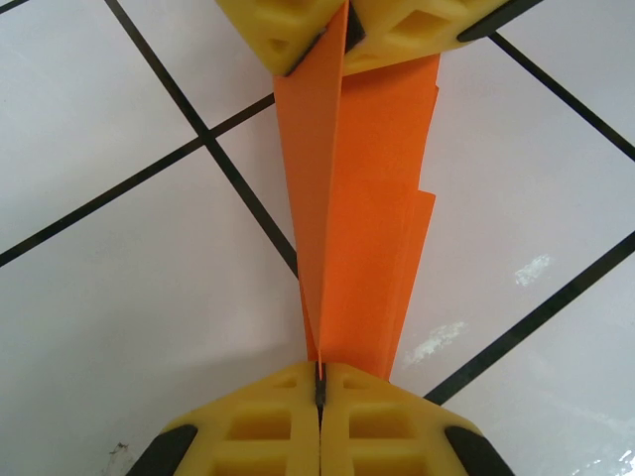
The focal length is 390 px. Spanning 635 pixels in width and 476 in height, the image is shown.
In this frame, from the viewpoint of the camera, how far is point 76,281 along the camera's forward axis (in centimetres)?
11.1

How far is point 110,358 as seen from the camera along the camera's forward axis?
0.103 meters

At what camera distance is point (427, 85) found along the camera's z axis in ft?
0.400

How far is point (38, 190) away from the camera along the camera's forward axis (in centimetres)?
12.2

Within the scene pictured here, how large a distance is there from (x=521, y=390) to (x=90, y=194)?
0.435 feet

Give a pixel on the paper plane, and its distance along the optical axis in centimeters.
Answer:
(362, 218), 10.9 centimeters

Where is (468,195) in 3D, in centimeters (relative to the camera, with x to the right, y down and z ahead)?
(4.4, -1.3, 11.3)

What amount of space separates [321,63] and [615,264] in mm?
92

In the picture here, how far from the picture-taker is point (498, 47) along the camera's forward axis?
13.1cm

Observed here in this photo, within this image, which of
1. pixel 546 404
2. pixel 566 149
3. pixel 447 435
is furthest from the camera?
pixel 566 149

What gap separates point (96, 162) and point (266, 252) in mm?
65

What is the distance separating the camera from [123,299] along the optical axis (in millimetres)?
109

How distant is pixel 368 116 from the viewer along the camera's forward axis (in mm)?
117

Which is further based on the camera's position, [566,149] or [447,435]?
[566,149]

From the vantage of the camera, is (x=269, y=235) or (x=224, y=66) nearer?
(x=269, y=235)

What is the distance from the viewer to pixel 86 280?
111mm

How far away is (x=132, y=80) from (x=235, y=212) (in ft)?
0.213

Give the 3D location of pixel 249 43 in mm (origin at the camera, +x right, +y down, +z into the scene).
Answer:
(-14, -40, 80)
